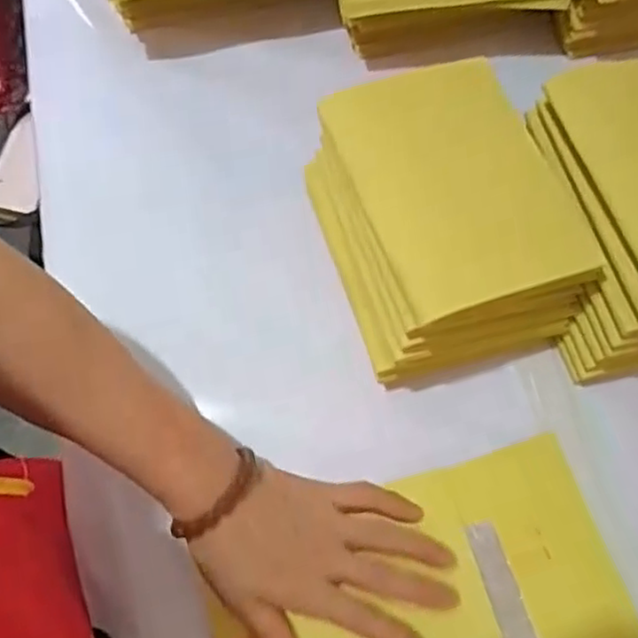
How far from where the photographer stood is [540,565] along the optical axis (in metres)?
0.399

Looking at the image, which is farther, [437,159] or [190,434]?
[437,159]

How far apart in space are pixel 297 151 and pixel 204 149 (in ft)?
0.233

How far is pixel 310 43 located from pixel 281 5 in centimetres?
3.8

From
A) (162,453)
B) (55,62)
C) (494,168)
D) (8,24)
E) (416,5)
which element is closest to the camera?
(162,453)

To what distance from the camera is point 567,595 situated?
0.393 metres

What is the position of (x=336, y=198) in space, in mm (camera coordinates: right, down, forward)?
(11, -74, 414)

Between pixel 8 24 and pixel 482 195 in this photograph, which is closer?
pixel 482 195

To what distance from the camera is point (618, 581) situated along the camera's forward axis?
0.394 m

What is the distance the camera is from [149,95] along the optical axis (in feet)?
1.734

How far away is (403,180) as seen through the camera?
0.394 metres

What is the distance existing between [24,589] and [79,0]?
1.583 feet

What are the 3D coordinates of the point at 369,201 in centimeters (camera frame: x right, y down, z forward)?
(3.0, -7.0, 40.0)

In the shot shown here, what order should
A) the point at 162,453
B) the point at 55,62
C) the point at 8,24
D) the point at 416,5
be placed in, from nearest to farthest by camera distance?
1. the point at 162,453
2. the point at 416,5
3. the point at 55,62
4. the point at 8,24

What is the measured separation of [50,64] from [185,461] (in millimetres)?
386

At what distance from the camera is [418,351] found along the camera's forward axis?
391 mm

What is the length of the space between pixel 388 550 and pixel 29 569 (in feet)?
0.669

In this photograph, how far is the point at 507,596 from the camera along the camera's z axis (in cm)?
39.4

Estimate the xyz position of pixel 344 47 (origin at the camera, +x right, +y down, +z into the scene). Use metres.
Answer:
(0.020, -0.215, 0.533)

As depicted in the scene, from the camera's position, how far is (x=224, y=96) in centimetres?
50.5

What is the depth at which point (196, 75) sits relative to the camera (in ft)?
1.704

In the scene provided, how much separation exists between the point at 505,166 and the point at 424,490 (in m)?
0.196

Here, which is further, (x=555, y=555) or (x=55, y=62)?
(x=55, y=62)
